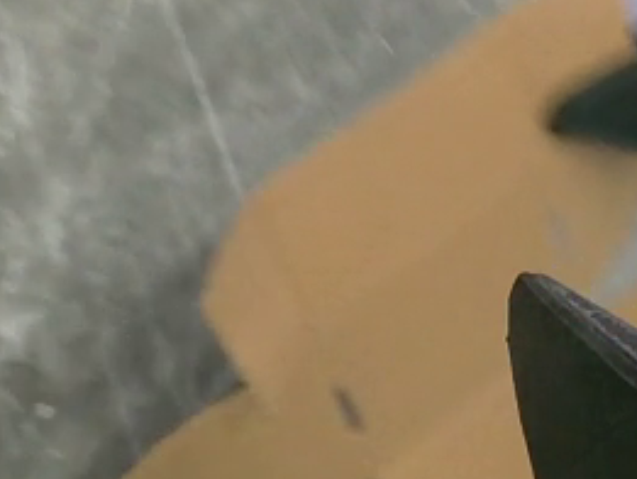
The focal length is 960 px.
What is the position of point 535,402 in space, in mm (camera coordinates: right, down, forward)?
(30, 22, 135)

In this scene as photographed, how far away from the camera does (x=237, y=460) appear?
316 millimetres

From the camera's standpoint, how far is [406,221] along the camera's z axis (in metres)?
0.30

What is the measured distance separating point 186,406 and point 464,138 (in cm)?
21.5

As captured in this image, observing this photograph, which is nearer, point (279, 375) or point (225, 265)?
point (225, 265)

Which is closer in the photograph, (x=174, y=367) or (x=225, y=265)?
(x=225, y=265)

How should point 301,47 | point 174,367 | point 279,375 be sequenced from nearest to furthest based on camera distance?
point 279,375 < point 174,367 < point 301,47

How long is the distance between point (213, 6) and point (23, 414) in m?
0.26

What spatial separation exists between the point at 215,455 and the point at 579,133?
0.16 metres

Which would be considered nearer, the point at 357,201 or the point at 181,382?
the point at 357,201

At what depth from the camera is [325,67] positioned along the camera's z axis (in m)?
0.58

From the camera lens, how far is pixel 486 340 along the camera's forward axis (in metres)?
0.35

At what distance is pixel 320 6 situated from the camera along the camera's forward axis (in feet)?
1.95

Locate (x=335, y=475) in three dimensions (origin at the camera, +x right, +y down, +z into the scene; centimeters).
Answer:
(0.6, 8.1, 33.7)

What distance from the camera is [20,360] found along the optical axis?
1.356ft

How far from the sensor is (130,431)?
0.43m

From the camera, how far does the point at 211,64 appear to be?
52.6 centimetres

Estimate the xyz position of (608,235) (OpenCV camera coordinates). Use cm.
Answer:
(10.8, -0.2, 36.3)

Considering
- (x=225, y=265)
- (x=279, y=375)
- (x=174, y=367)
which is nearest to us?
(x=225, y=265)

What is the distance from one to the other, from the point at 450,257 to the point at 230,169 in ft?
0.71

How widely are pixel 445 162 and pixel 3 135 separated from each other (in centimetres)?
23.2

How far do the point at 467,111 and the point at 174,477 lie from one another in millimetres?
150

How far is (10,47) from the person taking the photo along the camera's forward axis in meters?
0.45
